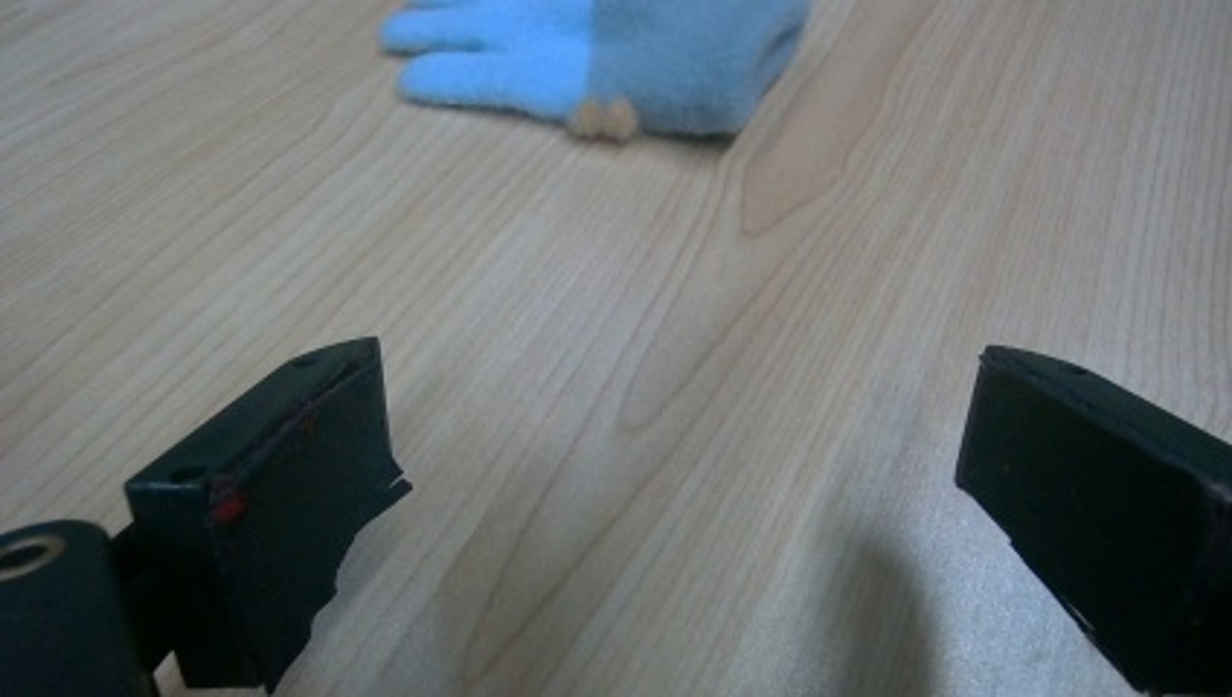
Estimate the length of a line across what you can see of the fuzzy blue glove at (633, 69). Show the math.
Actual size: about 10.9 cm
Edges: (405, 69), (780, 69)
Apparent size = 780 - 405 = 375 px
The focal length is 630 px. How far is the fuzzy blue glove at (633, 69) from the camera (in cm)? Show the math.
Distance from the camera = focal length * actual size / apparent size = 630 * 10.9 / 375 = 18.3 cm
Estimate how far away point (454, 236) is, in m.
0.154
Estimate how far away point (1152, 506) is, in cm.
6.2
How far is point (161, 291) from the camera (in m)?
0.150
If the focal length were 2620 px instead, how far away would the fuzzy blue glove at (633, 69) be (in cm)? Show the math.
Distance from the camera = focal length * actual size / apparent size = 2620 * 10.9 / 375 = 76.2 cm
